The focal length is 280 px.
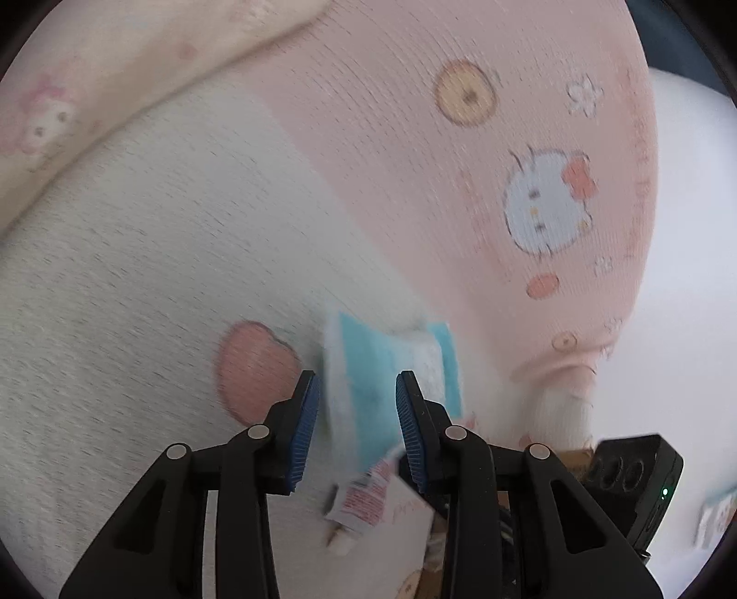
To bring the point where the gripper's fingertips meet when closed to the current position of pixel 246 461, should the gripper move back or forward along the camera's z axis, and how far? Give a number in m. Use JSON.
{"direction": "back", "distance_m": 0.071}

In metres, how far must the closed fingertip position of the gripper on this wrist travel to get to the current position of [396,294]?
0.155

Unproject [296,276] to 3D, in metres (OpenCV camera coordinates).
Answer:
(-0.042, -0.019, 0.173)

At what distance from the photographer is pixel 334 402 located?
122 mm

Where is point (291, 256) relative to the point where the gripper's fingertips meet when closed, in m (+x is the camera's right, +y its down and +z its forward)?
(-0.045, -0.067, 0.042)

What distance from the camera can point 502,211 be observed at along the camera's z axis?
11.97 inches

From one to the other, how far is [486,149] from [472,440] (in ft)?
0.929

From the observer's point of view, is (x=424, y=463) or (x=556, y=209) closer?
(x=424, y=463)

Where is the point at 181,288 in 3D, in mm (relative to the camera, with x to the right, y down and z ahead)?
(-84, -9, 111)

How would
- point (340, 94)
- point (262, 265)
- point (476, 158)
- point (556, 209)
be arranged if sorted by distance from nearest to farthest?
point (262, 265), point (340, 94), point (476, 158), point (556, 209)

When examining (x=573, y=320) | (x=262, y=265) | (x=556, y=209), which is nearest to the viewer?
(x=262, y=265)

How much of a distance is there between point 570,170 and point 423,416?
13.78 inches

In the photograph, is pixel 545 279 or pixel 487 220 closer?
pixel 487 220

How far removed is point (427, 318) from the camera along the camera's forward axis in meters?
0.325

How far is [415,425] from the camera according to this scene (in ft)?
0.259

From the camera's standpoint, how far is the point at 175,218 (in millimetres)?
111

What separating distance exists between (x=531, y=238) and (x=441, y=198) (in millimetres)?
159

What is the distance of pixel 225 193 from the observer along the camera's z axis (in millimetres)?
135

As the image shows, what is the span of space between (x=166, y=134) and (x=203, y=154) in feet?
0.091

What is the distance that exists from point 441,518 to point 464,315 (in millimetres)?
299

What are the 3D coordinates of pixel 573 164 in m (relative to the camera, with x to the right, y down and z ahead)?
(0.253, -0.172, 0.238)

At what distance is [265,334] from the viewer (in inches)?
5.79

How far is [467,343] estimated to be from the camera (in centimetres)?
43.9

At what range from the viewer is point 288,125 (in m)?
0.175

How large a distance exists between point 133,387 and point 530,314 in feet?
1.805

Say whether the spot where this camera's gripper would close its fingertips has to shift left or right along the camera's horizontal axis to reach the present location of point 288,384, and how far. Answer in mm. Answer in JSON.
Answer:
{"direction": "left", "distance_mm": 43}

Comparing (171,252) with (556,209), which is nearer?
(171,252)
